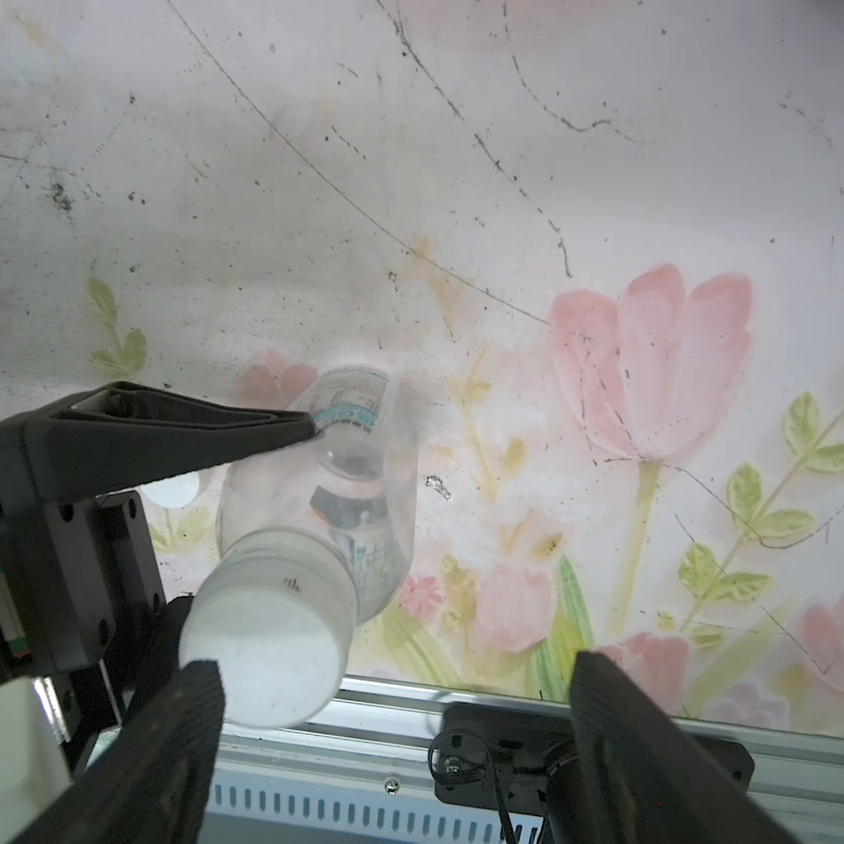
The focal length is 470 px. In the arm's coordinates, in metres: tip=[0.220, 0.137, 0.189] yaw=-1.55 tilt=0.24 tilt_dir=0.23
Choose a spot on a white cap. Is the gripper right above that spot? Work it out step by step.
White cap: pixel (273, 605)
Where the gripper would land: (410, 430)
Offset right in the image ~ -0.028 m
Offset up in the image ~ 0.007 m (measured parallel to the ground, though from here the point appears below the landing spot)
Image right, in the arm's axes = (cos(yaw), sin(yaw)) = (cos(-1.55), sin(-1.55)) = (0.021, -1.000)
Image up, in the arm's axes = (-sin(yaw), cos(yaw)) = (1.000, 0.021)
Move = offset right * image right + offset up * image up = -0.028 * (0.021, -1.000) + 0.007 * (1.000, 0.021) = (0.006, 0.028) m
New position = tip + move = (0.220, 0.137) + (0.006, 0.028) = (0.226, 0.165) m
Length of the move = sqrt(0.006**2 + 0.028**2) = 0.029 m
Lined up (within 0.02 m)? 0.029 >= 0.02, so no
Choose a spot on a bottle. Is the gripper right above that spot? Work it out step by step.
Bottle: pixel (316, 520)
Where the gripper would land: (410, 430)
Offset right in the image ~ -0.024 m
Offset up in the image ~ 0.012 m (measured parallel to the ground, though from here the point appears below the landing spot)
Image right, in the arm's axes = (cos(yaw), sin(yaw)) = (cos(-1.55), sin(-1.55)) = (0.021, -1.000)
Image up, in the arm's axes = (-sin(yaw), cos(yaw)) = (1.000, 0.021)
Move = offset right * image right + offset up * image up = -0.024 * (0.021, -1.000) + 0.012 * (1.000, 0.021) = (0.011, 0.024) m
New position = tip + move = (0.220, 0.137) + (0.011, 0.024) = (0.231, 0.161) m
Length of the move = sqrt(0.011**2 + 0.024**2) = 0.026 m
Lined up (within 0.02 m)? 0.026 >= 0.02, so no
